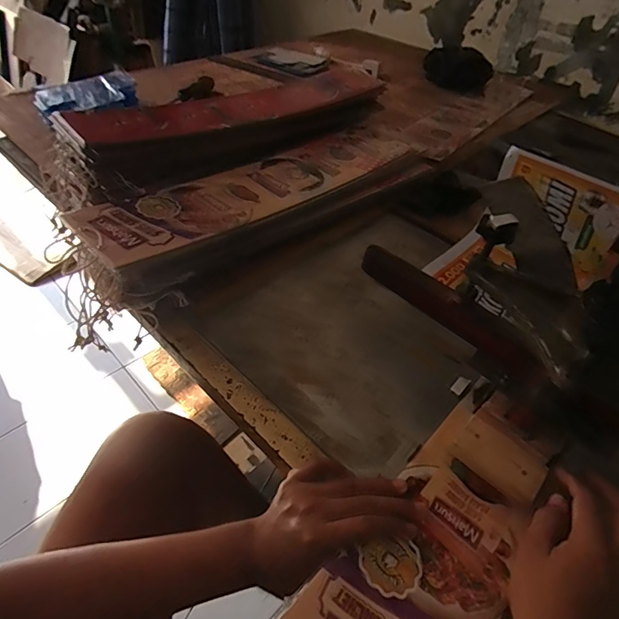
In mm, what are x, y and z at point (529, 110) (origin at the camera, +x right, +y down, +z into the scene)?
(554, -503, 1068)

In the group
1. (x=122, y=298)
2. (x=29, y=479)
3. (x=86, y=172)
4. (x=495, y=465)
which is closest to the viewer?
(x=495, y=465)

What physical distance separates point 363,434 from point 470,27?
1815mm

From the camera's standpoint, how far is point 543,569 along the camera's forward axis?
323 mm

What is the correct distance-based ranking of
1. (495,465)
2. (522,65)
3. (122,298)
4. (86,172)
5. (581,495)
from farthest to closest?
1. (522,65)
2. (86,172)
3. (122,298)
4. (495,465)
5. (581,495)

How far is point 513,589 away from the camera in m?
0.335

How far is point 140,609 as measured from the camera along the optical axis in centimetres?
37.2

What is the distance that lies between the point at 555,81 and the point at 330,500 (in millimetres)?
1725

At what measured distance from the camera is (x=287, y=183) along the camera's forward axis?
2.075 feet

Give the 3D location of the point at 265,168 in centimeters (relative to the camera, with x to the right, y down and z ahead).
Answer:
(-6.9, -22.0, 66.0)

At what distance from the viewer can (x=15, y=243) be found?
1.850 metres

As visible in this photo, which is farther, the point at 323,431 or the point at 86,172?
the point at 86,172

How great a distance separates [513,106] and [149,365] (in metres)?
1.392

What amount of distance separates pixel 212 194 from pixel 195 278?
0.125m

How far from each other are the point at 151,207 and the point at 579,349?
1.614 ft

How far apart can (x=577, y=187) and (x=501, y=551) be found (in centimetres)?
47.2

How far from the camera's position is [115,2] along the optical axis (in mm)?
2099

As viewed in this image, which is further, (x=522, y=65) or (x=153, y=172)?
(x=522, y=65)

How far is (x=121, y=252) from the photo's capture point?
45.7cm

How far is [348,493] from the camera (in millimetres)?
380

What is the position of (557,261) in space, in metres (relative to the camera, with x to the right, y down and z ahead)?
(0.254, -0.050, 0.434)

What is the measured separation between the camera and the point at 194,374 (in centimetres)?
48.2

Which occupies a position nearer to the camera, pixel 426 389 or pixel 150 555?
pixel 150 555
